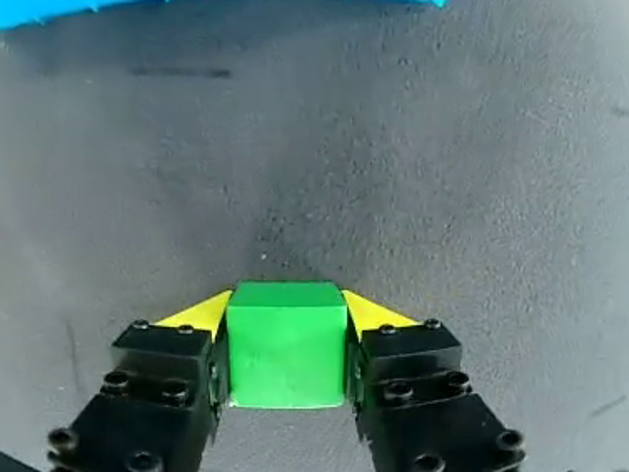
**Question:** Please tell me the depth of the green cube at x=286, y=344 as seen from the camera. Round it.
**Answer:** 9 cm, roughly.

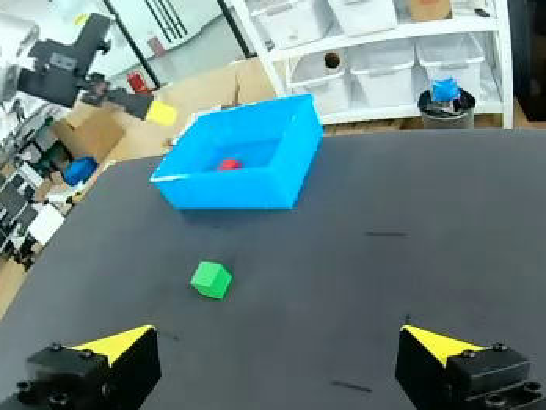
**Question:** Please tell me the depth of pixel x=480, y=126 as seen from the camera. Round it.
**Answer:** 131 cm, roughly.

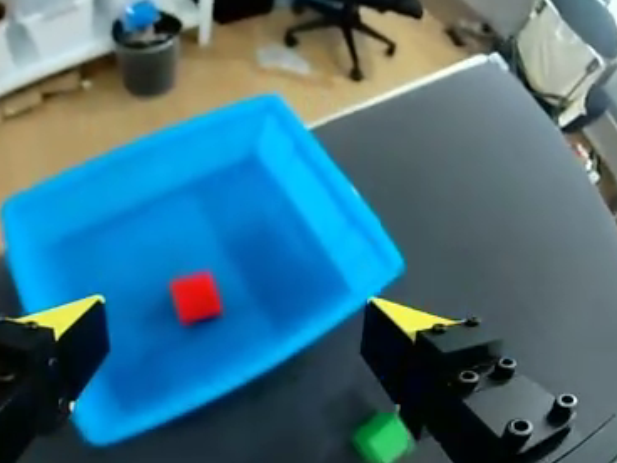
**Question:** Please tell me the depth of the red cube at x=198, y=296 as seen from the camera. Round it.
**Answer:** 23 cm, roughly.

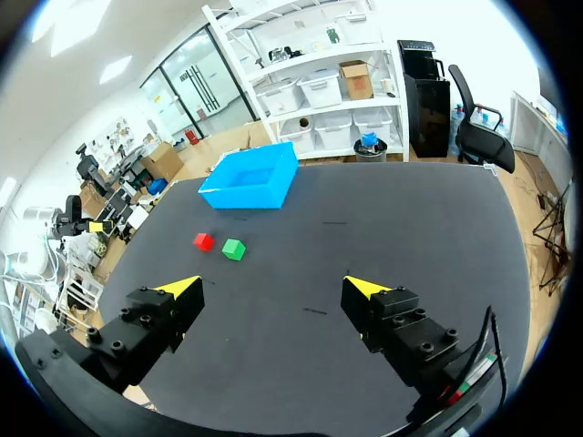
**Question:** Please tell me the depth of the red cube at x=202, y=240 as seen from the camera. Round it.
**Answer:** 40 cm, roughly.

